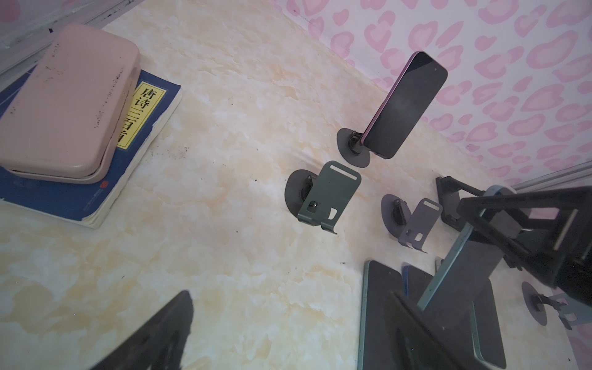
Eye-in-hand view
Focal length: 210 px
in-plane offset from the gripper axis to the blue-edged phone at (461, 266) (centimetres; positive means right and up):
[18, -7]
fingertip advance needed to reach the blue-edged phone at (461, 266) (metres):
0.09
